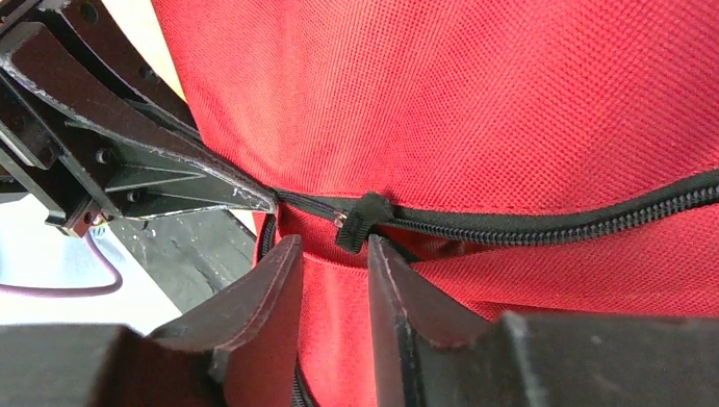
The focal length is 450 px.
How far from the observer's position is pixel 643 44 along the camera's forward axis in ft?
0.348

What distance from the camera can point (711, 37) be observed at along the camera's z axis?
0.332 feet

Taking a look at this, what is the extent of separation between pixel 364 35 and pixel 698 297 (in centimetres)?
12.5

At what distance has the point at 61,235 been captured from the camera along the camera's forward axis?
1.595 ft

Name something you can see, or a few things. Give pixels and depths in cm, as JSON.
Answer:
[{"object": "black zipper", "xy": [574, 218], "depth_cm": 13.3}]

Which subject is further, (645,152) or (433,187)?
(433,187)

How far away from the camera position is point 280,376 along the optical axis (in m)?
0.095

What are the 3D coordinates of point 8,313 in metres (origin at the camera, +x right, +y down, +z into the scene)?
(-0.505, 0.159, 0.614)

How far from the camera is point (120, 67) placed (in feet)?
0.589

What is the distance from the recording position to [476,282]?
166mm

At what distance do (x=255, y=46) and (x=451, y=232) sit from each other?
10.0 centimetres

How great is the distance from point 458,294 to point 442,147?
0.061 meters

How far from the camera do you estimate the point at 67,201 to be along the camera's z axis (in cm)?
20.2

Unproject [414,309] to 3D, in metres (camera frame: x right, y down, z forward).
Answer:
(0.010, 0.020, 0.085)

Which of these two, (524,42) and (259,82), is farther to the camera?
(259,82)

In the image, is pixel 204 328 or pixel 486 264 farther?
pixel 486 264

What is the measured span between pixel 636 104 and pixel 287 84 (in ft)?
0.363

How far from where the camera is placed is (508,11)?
117 mm
